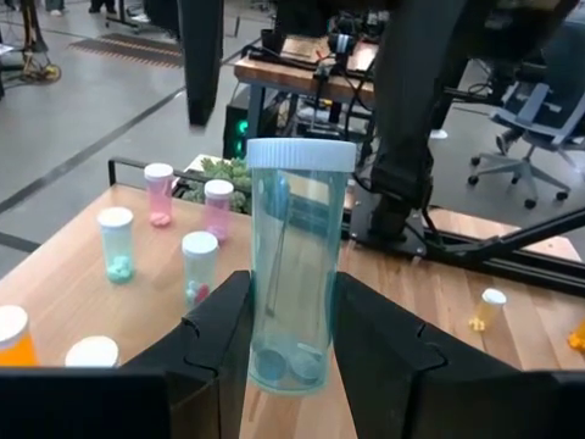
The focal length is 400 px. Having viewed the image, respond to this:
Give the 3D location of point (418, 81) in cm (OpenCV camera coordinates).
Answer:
(3.7, -4.1, 12.0)

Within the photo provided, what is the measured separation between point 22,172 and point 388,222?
7.450 feet

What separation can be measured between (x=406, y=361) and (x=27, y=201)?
233.1 centimetres

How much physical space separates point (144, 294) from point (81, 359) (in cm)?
12.2

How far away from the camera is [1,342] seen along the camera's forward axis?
201mm

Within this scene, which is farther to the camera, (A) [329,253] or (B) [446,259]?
(B) [446,259]

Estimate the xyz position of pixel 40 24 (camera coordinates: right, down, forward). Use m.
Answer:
(-3.120, -2.414, 4.626)

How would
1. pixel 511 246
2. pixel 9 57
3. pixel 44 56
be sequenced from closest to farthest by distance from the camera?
pixel 511 246
pixel 9 57
pixel 44 56

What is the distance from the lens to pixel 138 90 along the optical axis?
11.285 feet

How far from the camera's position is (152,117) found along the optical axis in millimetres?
3021

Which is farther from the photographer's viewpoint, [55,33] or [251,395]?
[55,33]

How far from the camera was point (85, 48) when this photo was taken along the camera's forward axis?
167.72 inches

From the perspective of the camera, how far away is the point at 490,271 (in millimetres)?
666

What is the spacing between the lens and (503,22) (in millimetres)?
161

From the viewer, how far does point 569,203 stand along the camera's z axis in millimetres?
2845

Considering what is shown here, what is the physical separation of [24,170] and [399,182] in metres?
2.32

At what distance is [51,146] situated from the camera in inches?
95.08

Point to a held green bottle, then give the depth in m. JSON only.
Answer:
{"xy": [295, 261], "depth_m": 0.099}
